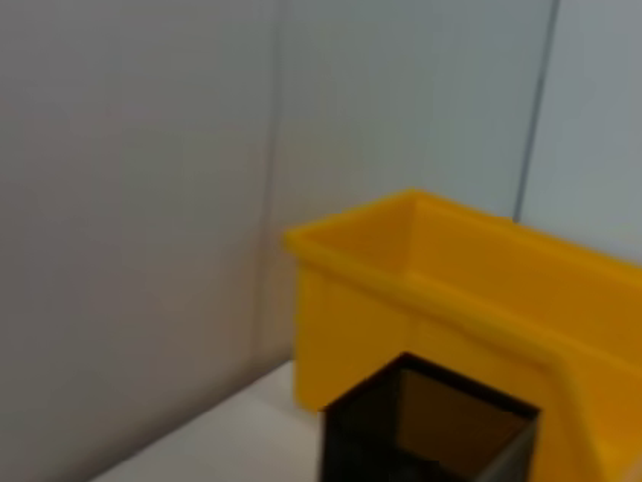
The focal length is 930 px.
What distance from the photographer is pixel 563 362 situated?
446mm

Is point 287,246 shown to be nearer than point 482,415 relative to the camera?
No

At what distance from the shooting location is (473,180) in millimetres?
822

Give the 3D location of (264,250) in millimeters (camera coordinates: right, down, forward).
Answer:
(-37, 6, 602)

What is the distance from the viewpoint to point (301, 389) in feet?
1.930

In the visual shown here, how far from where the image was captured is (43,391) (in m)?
0.486

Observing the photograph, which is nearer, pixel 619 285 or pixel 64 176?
pixel 64 176

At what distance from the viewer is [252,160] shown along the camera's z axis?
1.848 ft

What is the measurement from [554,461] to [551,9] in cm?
50.3

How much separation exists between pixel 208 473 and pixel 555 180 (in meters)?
0.499

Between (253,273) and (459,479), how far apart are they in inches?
10.38

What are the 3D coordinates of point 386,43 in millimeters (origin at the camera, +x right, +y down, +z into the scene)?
(46, -138, 641)

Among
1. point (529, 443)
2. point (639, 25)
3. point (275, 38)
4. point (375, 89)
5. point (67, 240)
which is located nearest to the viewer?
point (529, 443)

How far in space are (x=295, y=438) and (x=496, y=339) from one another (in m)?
0.157

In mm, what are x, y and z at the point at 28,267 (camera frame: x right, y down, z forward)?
(-142, 13, 452)

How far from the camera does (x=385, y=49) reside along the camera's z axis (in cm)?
64.1

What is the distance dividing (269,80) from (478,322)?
0.633 feet

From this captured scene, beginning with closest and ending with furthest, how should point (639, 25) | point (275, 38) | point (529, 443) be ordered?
point (529, 443) → point (275, 38) → point (639, 25)

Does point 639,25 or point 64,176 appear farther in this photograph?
point 639,25

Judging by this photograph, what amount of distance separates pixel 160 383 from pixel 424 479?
22.9 cm

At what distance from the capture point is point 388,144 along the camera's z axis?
2.240 ft

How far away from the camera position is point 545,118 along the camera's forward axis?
87.8 centimetres

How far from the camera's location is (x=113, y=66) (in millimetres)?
455
